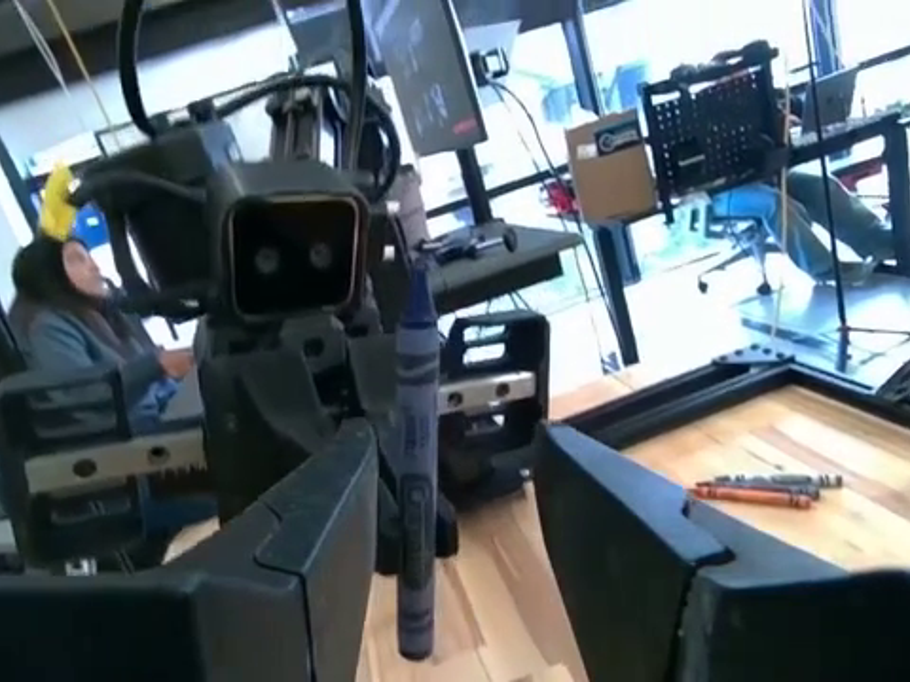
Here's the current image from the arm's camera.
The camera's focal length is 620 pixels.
(1) To point directly at the blue crayon, which way does the arm need to shift in the wrist camera view, upward or downward? Reply in plain English.
Solution: Direction: up.
(2) Report the depth value at the blue crayon. Give it in cm. Reply in plain English.
Solution: It's roughly 12 cm from the lens.
